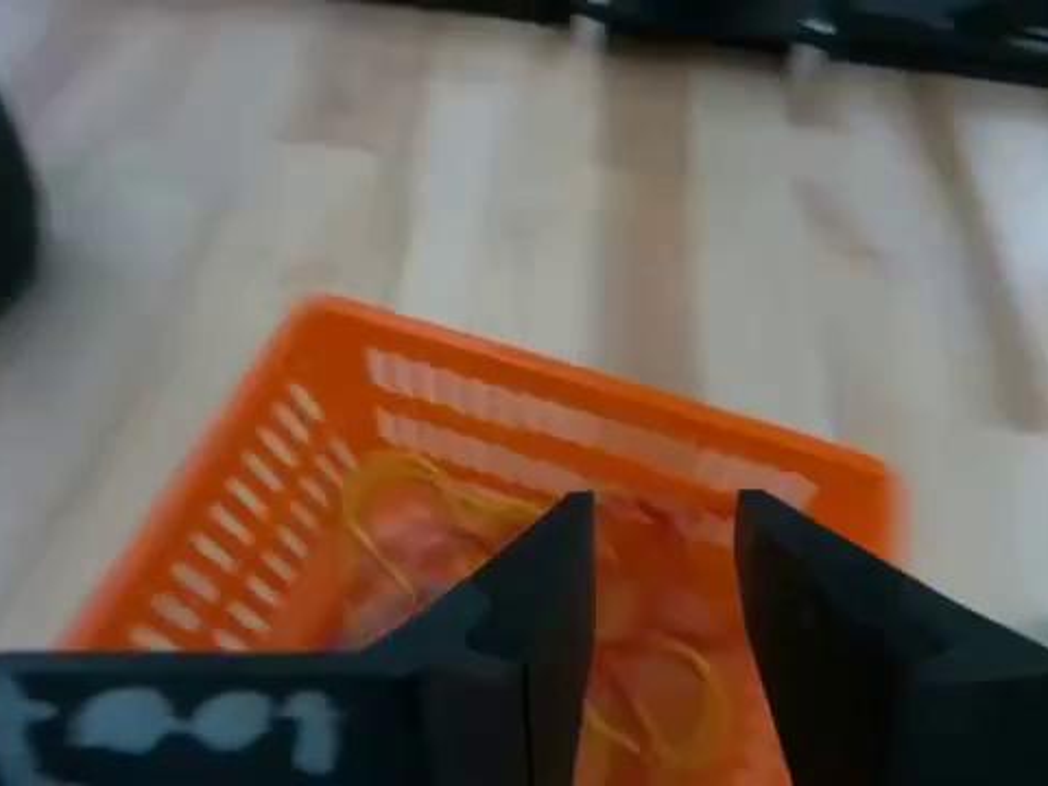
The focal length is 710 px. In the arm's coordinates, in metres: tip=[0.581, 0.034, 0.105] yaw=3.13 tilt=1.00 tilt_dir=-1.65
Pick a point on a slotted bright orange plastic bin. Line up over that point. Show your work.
Slotted bright orange plastic bin: pixel (370, 380)
Going straight down, the gripper lands at: (613, 689)
Gap right in the picture ≈ -0.070 m
Gap up in the picture ≈ 0.068 m
Picture right, in the arm's axes = (cos(yaw), sin(yaw)) = (cos(3.13), sin(3.13)) = (-1.000, 0.012)
Picture up, in the arm's axes = (-sin(yaw), cos(yaw)) = (-0.012, -1.000)
Move = gap right × picture right + gap up × picture up = -0.070 × (-1.000, 0.012) + 0.068 × (-0.012, -1.000) = (0.069, -0.069) m
New position = tip + move = (0.581, 0.034) + (0.069, -0.069) = (0.650, -0.035) m
Length of the move = √(0.069² + (-0.069)²) = 0.098 m
Lined up before moving (within 0.02 m)? 0.098 ≥ 0.02, so no
